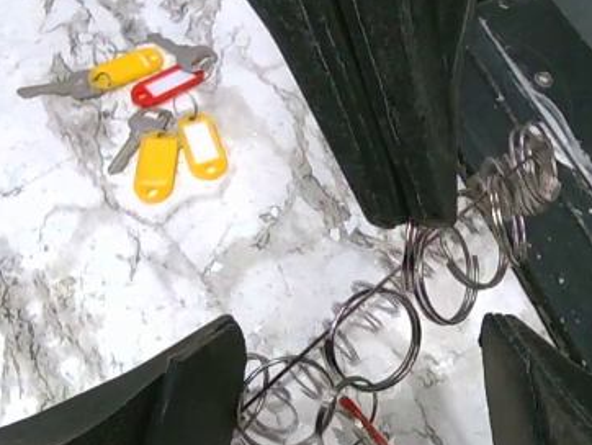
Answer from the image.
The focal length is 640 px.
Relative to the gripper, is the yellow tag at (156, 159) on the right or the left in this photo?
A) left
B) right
A
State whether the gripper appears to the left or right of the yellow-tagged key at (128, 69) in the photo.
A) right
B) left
A
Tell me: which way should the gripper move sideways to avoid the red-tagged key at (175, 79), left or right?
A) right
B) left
A
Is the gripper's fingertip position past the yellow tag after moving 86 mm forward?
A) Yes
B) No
B
